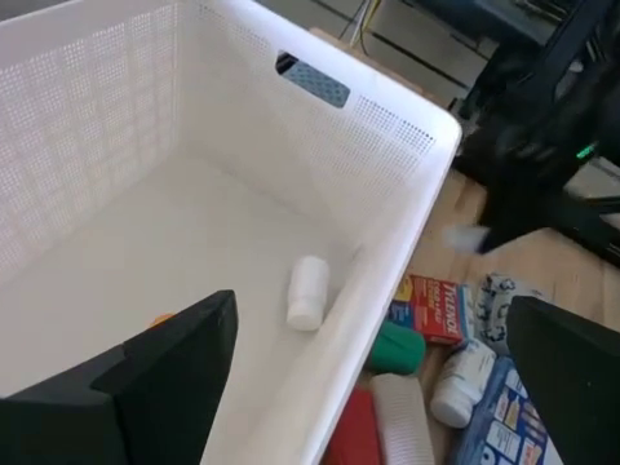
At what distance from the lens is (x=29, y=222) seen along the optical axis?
1.184ft

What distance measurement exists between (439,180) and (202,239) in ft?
0.89

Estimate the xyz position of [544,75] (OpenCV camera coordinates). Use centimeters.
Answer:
(31.6, -21.1, 54.3)

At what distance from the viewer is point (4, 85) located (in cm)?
28.6

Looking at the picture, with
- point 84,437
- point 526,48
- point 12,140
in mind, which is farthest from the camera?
point 526,48

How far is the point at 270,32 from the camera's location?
0.42 metres

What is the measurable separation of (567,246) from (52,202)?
28.11 inches

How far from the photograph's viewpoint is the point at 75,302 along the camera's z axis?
0.39 m

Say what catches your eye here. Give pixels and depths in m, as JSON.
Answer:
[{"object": "small white bottle", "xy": [309, 291], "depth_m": 0.440}]

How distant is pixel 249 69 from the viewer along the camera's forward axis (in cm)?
45.3

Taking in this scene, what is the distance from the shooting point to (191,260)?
17.71 inches

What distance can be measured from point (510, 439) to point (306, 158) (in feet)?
1.20

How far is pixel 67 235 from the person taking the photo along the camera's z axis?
414mm

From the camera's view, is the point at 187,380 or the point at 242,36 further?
the point at 242,36

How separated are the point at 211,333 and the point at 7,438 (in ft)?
0.16

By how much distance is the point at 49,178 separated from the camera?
35.7 cm

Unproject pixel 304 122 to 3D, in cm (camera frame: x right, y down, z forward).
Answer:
(-0.6, -12.1, 46.3)

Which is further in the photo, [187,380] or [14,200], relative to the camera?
[14,200]
